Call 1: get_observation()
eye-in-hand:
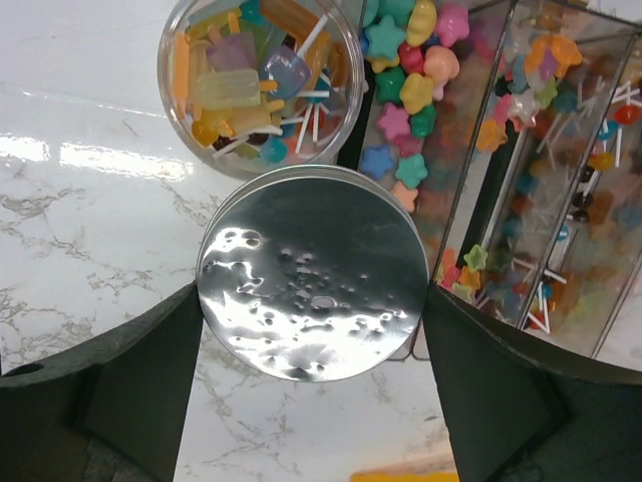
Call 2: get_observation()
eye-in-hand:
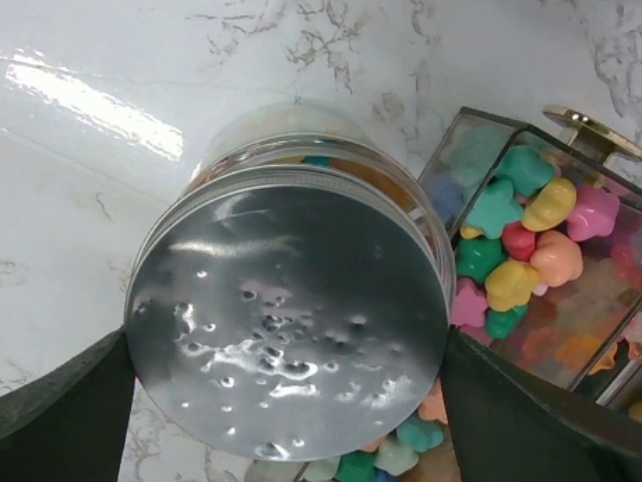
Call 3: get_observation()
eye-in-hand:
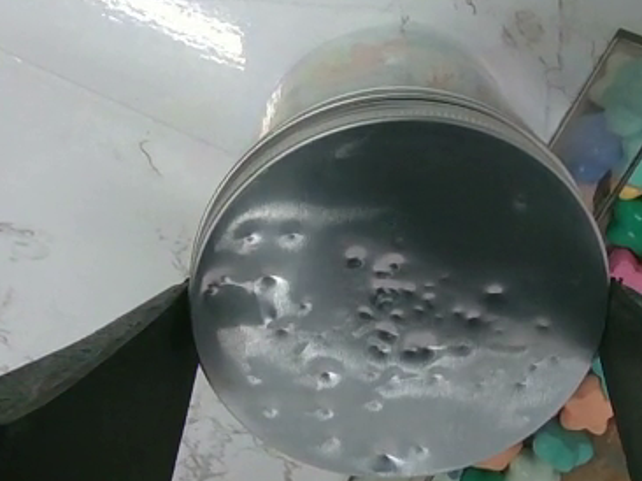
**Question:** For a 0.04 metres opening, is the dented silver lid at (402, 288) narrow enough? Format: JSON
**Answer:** {"answer": false}

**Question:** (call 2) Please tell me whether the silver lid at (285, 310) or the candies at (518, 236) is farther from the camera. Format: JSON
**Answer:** {"answer": "candies"}

